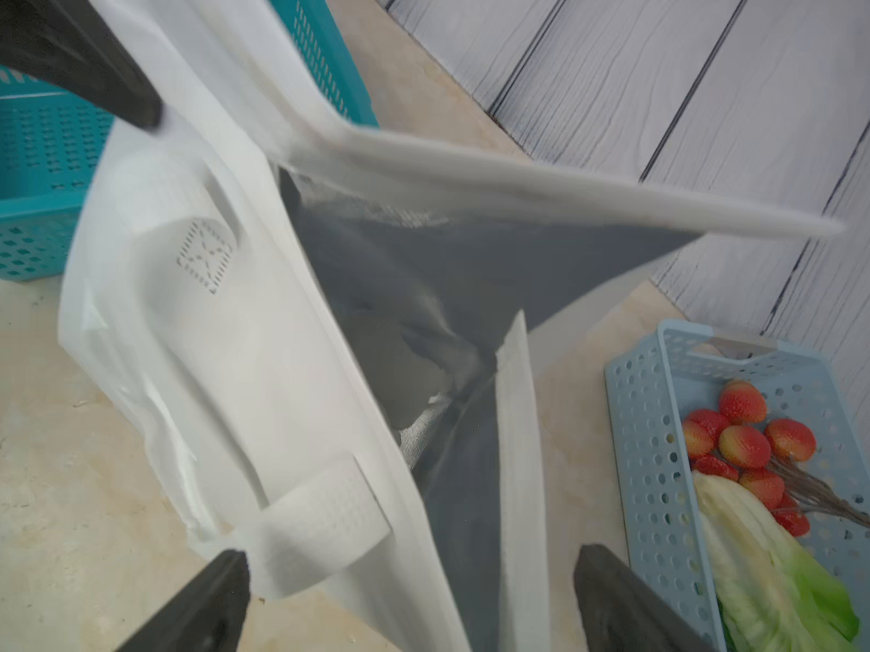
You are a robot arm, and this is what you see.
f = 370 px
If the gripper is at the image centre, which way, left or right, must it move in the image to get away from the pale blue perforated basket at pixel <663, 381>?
left

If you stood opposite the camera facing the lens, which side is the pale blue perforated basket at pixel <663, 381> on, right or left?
left

